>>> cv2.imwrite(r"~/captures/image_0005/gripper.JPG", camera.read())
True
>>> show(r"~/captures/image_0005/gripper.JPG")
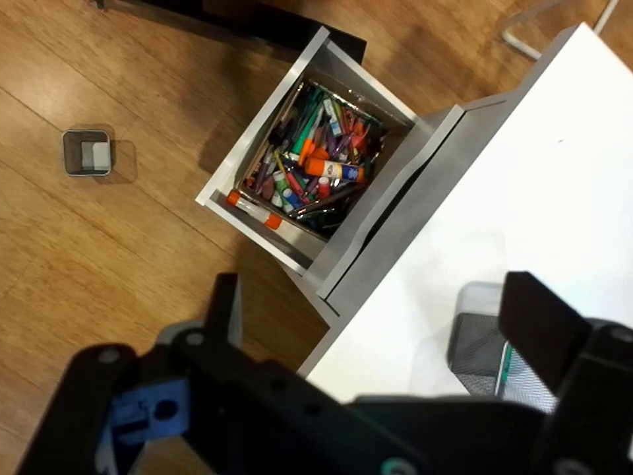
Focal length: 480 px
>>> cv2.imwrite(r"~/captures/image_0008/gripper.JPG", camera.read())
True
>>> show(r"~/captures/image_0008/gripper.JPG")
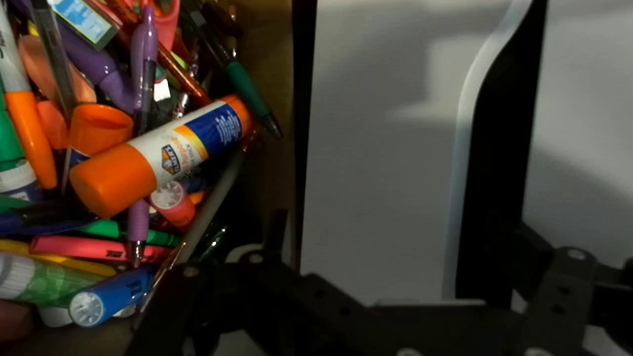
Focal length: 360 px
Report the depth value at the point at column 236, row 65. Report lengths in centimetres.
around 21.9 centimetres

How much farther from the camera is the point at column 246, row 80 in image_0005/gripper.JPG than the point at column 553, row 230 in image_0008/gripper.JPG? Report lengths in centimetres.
101.6 centimetres

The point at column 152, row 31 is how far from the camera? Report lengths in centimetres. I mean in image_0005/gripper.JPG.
around 108.9 centimetres

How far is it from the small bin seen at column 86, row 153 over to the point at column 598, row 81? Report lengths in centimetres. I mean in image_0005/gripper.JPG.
around 98.8 centimetres

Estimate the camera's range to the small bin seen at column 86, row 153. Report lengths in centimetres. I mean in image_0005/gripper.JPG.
around 107.9 centimetres

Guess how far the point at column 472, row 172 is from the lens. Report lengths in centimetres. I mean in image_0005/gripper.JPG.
around 52.9 centimetres

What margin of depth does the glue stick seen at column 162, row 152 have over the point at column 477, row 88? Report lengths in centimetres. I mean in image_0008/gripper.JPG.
around 3.2 centimetres

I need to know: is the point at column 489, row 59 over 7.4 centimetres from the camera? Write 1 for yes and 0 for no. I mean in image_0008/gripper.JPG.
1

